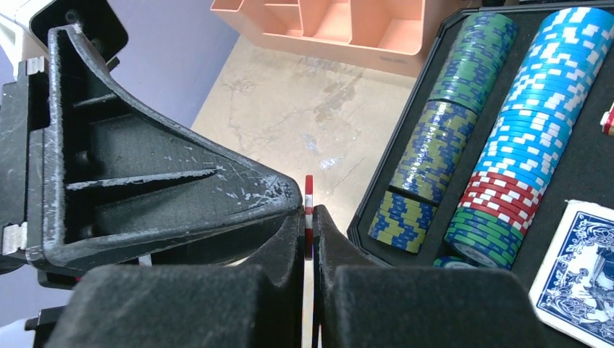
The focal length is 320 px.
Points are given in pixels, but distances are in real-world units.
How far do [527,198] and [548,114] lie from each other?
1.91 inches

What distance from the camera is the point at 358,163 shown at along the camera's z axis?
323mm

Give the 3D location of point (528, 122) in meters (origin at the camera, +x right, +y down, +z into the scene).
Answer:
(0.123, -0.032, 0.177)

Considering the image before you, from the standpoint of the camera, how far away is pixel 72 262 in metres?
0.10

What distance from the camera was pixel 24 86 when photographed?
0.12 meters

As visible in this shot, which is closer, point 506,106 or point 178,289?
point 178,289

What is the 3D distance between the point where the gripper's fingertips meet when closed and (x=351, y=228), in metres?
0.10

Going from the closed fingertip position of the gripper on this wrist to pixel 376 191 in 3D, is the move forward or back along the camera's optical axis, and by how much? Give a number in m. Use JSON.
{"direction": "forward", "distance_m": 0.094}

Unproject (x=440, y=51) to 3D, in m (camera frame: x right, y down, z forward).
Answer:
(0.101, -0.101, 0.247)

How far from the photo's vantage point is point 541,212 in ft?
0.58

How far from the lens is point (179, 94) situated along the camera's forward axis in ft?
1.87

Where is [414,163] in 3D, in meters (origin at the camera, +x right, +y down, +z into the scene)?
(0.069, -0.011, 0.214)

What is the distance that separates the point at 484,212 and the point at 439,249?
0.135ft

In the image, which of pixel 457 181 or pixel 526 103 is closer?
pixel 526 103

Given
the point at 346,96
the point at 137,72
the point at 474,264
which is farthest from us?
the point at 137,72

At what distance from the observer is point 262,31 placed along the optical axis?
1.400 feet

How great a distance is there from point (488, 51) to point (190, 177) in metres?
0.21

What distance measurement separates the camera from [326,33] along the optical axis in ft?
1.23

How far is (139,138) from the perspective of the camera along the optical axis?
0.12 m

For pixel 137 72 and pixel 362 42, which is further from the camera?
pixel 137 72

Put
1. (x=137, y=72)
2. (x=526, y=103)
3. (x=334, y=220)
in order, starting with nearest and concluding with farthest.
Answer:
(x=526, y=103) < (x=334, y=220) < (x=137, y=72)

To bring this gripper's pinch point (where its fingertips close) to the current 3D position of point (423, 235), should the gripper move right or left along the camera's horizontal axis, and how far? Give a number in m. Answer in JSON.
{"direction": "right", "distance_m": 0.076}

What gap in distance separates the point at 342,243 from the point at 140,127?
0.310ft

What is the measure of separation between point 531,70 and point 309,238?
17.7 cm

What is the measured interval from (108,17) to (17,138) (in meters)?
0.10

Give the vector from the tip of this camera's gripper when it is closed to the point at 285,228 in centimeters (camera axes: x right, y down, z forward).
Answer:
(-0.8, 0.2, -4.0)

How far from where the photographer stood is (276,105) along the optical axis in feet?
1.42
